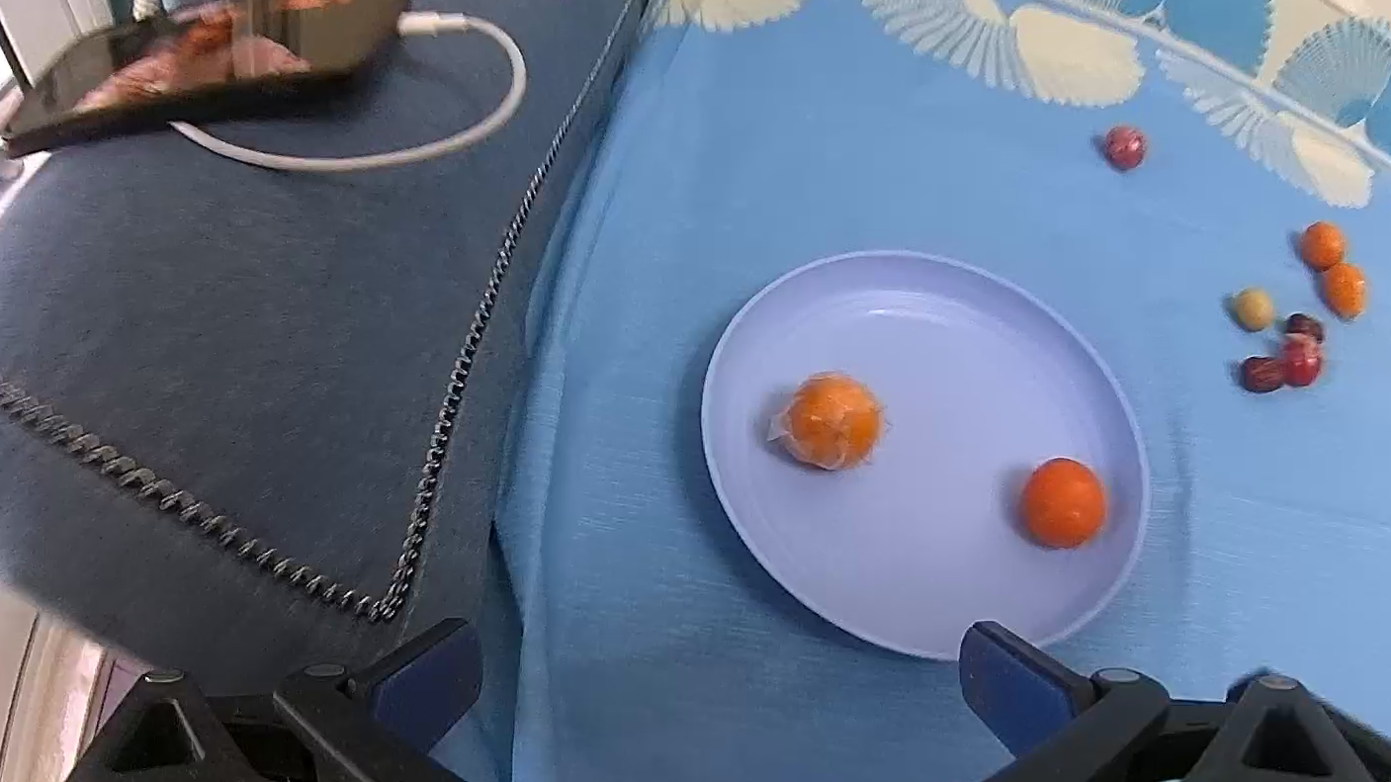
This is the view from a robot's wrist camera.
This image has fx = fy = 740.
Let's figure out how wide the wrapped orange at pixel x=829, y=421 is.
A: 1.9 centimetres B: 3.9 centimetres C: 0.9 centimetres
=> B
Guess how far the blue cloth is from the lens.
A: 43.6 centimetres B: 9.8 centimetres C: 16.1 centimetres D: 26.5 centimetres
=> A
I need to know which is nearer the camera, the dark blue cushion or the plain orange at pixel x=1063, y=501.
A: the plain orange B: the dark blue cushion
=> B
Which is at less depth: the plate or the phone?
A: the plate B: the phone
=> B
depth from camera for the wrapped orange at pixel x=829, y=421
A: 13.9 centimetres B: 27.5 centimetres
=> B
